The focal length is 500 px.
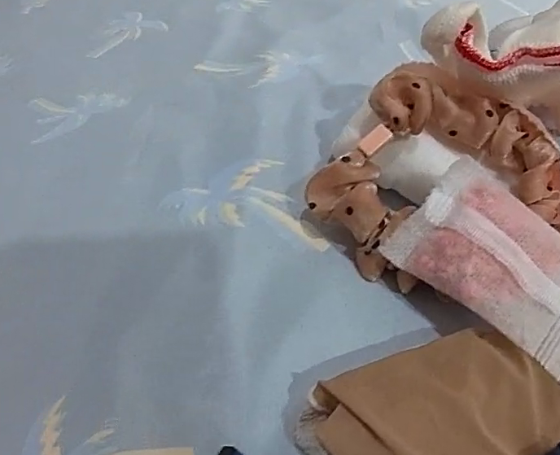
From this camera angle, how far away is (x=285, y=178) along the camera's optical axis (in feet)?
0.58

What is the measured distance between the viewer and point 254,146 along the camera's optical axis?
0.19 meters

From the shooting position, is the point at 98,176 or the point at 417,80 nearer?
the point at 417,80

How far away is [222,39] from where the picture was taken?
0.25m

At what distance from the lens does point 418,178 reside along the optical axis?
15.9cm

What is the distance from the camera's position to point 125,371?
13.2cm

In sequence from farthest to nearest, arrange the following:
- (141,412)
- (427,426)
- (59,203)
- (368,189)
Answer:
(59,203) > (368,189) > (141,412) > (427,426)

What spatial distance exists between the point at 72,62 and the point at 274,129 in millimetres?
130

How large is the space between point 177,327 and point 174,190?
5.5 centimetres

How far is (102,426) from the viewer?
0.12m

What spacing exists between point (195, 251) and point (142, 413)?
0.05 meters

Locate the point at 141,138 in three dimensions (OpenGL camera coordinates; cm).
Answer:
(-5.6, 3.6, -19.5)

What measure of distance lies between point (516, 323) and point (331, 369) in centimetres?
5.1

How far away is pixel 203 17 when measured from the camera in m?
0.26

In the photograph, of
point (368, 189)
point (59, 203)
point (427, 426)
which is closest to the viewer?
point (427, 426)

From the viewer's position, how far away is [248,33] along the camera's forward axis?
9.79 inches

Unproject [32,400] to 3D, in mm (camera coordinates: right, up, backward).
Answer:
(-75, -45, -127)

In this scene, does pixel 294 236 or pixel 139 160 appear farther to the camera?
pixel 139 160

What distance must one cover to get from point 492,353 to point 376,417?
3.4 centimetres

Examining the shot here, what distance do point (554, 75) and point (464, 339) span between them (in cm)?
8.4

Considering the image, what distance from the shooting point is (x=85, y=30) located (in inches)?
10.42

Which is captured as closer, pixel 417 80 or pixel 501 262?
pixel 501 262

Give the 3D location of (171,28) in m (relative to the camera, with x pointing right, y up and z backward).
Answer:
(-0.064, 0.109, -0.257)
